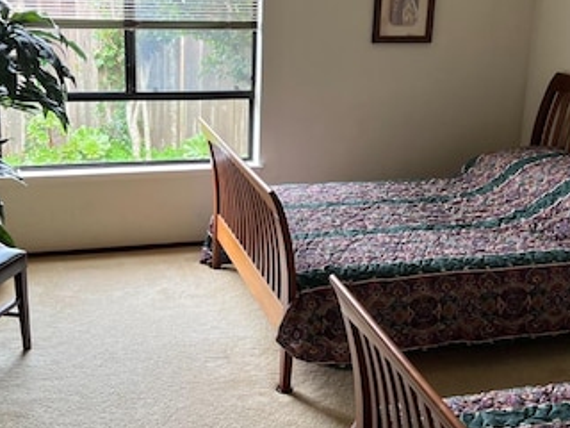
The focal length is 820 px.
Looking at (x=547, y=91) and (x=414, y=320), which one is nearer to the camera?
(x=414, y=320)

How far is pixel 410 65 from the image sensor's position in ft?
15.6

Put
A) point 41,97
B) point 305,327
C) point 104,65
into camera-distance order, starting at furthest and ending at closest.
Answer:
point 104,65, point 41,97, point 305,327

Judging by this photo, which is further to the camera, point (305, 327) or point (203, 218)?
point (203, 218)

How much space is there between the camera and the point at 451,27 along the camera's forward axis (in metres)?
4.77

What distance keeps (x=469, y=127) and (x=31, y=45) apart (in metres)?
2.63

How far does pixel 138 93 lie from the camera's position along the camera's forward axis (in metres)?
4.48

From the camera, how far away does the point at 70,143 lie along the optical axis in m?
4.49

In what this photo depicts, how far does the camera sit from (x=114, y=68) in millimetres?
4399

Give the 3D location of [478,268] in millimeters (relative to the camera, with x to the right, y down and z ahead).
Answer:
(779, 218, 3321)

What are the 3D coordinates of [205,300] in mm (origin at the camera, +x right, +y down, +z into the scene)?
(-382, 416, 4007)

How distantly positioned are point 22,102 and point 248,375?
1600mm

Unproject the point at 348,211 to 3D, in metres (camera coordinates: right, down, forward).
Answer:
(0.30, -0.01, 3.96)

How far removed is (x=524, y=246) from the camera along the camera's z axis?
11.6 feet

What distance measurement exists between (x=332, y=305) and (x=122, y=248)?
184cm

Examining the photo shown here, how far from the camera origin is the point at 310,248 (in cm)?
344

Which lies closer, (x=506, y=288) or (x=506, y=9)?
(x=506, y=288)

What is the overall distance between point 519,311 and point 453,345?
31 cm

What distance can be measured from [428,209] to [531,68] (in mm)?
1448

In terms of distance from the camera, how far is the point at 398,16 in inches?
183

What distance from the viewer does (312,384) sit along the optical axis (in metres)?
3.29

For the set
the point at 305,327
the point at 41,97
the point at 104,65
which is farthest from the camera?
the point at 104,65

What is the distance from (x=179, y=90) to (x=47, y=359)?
1.75m
